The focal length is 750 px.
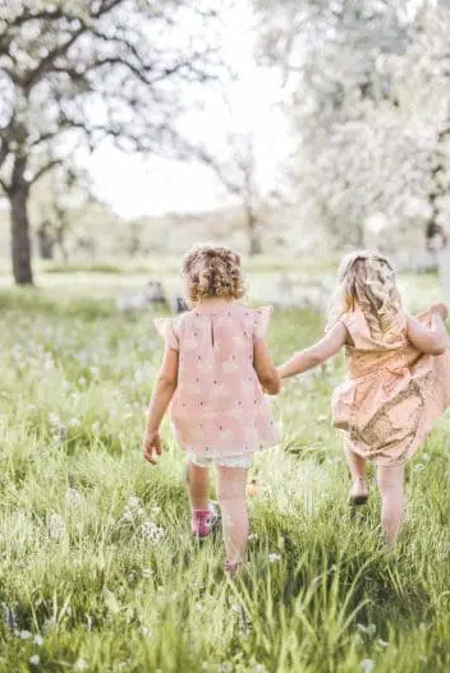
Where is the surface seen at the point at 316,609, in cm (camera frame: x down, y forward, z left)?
(97, 265, -32)

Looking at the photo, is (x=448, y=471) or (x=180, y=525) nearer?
(x=180, y=525)

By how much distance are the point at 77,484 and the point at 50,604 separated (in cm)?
142

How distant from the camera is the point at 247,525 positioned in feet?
11.4

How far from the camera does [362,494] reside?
4.06 meters

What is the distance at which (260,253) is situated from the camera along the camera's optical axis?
72283 mm

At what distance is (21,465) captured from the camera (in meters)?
4.71

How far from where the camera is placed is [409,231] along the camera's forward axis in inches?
1645

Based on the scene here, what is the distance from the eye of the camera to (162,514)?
4.08 m

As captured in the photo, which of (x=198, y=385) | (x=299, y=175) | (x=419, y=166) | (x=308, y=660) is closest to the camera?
(x=308, y=660)

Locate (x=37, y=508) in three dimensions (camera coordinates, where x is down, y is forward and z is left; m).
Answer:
(0.94, 4.08, 1.02)

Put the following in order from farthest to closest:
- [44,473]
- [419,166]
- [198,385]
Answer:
[419,166] → [44,473] → [198,385]

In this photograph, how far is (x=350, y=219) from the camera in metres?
28.4

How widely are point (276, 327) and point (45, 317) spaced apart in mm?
4512

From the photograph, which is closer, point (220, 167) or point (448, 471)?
point (448, 471)

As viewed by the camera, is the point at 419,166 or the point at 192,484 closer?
the point at 192,484

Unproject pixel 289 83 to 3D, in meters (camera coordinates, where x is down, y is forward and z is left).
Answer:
(-7.09, 21.05, -1.81)

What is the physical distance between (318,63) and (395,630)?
1886 centimetres

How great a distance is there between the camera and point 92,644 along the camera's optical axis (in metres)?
2.66

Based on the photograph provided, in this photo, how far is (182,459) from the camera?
468cm

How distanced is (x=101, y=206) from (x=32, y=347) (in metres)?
17.3

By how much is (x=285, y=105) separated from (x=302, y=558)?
2225 cm

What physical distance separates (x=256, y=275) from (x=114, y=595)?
29.2m
